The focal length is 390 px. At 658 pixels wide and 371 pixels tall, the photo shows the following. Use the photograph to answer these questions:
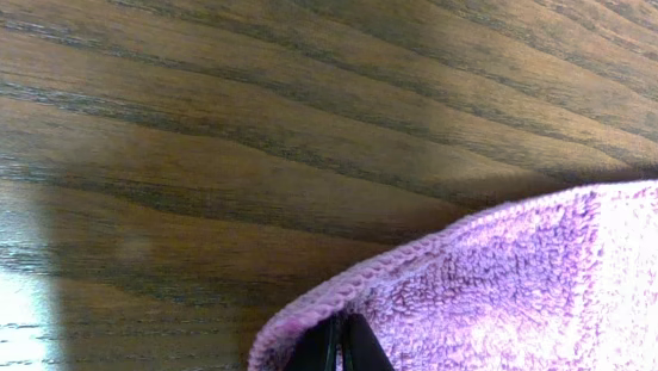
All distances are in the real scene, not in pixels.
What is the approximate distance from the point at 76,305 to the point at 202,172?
36mm

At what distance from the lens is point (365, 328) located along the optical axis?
82 mm

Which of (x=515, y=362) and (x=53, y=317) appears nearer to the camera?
(x=53, y=317)

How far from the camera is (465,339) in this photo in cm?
10.8

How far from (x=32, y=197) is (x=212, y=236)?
3.4 centimetres

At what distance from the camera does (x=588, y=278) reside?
12.1 centimetres

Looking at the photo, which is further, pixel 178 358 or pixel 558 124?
pixel 558 124

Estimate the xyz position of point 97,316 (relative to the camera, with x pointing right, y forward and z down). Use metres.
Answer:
(-0.048, 0.079, 0.027)

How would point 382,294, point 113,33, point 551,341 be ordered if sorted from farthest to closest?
point 551,341 > point 382,294 > point 113,33

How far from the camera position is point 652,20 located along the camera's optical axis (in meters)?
0.12

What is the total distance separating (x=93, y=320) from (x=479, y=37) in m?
0.11

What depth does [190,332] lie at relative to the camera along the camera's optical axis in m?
0.09

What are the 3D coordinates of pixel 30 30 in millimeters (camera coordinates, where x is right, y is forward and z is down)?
(-52, 69, -27)

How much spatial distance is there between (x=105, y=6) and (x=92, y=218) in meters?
0.04

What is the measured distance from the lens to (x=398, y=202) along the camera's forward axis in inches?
3.92

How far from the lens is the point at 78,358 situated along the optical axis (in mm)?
79

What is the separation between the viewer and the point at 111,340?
0.08 meters

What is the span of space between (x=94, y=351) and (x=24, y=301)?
0.055 feet

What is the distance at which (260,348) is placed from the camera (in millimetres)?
89

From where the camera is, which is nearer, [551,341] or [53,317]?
[53,317]

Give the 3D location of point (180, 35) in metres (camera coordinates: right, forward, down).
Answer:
(-0.029, 0.077, -0.030)

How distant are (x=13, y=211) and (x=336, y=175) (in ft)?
0.21

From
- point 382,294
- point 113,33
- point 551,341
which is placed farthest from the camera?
point 551,341
